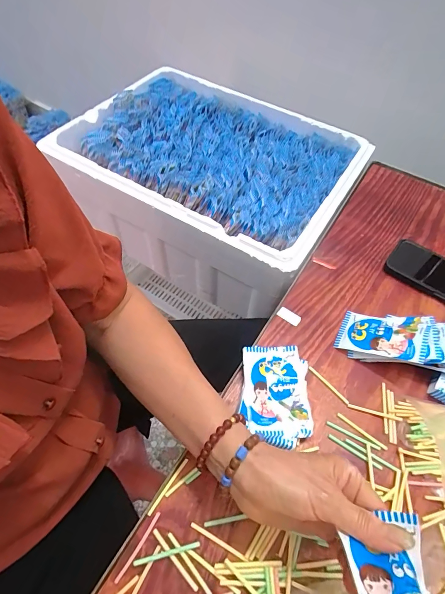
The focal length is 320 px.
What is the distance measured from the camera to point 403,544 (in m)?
0.214

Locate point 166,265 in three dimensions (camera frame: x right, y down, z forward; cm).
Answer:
(-12.1, -6.7, 69.8)

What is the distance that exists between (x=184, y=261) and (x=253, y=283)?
0.159 meters

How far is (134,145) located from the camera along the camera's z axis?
0.700 metres

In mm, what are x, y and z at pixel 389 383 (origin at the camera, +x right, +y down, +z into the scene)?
(213, 110, 414)

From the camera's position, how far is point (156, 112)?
0.763 meters

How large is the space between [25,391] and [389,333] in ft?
1.347

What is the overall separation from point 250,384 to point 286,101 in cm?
59.9

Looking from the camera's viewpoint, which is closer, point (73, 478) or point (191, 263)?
point (73, 478)

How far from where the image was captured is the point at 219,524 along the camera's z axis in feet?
1.054

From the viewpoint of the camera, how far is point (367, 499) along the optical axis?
0.813ft

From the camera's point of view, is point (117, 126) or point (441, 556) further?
point (117, 126)

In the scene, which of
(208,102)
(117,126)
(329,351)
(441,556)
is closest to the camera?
(441,556)

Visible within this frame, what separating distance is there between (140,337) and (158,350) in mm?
22

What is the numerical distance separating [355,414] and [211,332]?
30.7 cm

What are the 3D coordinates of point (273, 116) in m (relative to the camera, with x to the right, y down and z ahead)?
(0.120, -0.425, 0.766)

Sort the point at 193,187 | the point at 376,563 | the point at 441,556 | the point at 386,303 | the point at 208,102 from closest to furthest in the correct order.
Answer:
1. the point at 376,563
2. the point at 441,556
3. the point at 386,303
4. the point at 193,187
5. the point at 208,102

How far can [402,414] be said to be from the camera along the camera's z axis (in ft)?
1.269

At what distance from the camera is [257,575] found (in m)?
0.297

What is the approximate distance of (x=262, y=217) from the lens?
593 mm

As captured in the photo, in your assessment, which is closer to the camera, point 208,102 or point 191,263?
point 191,263

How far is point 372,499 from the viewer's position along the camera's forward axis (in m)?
0.249

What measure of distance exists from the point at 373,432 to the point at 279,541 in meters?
0.156
